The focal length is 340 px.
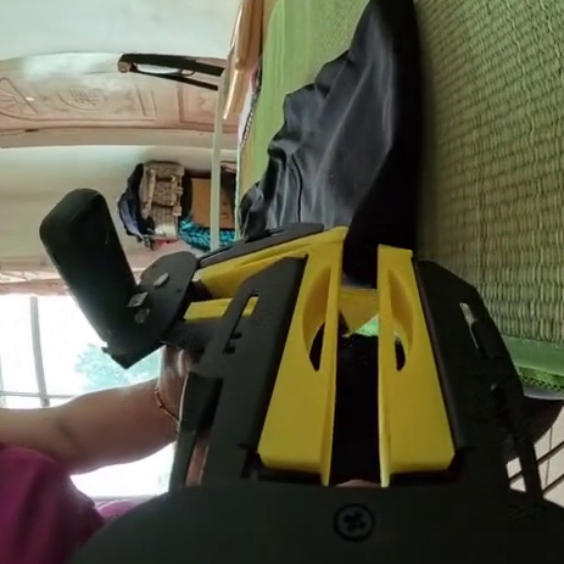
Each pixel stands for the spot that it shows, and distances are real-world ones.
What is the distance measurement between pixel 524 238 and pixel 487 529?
6.51 inches

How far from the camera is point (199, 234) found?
3388 mm

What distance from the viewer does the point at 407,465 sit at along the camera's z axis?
0.059 meters

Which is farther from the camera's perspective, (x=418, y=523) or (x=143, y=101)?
(x=143, y=101)

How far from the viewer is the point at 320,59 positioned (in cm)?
48.5

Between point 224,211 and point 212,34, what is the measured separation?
6.615ft

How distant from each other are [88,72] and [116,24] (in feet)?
2.081

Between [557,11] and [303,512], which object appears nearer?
[303,512]

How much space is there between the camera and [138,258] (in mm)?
3845

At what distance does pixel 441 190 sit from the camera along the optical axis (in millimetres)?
223

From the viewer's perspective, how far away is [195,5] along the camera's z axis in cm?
118.8

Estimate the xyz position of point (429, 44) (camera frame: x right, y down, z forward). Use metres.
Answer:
(0.113, -0.197, 0.221)

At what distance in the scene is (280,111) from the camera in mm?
755

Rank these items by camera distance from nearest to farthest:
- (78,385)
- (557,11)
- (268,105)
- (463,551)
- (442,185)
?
(463,551) → (557,11) → (442,185) → (268,105) → (78,385)

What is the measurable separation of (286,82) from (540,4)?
0.676 meters

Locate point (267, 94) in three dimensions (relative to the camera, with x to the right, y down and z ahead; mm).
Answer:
(-64, -552, 936)

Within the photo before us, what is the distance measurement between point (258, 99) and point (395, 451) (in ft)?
3.944

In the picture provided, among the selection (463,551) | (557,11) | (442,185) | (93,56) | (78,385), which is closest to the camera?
(463,551)

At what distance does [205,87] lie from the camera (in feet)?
5.982

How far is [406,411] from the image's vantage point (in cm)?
6.7

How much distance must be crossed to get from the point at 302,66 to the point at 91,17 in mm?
1356

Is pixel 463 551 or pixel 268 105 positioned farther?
pixel 268 105

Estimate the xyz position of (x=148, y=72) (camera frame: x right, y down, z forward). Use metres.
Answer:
(-0.813, -1.140, 1.676)
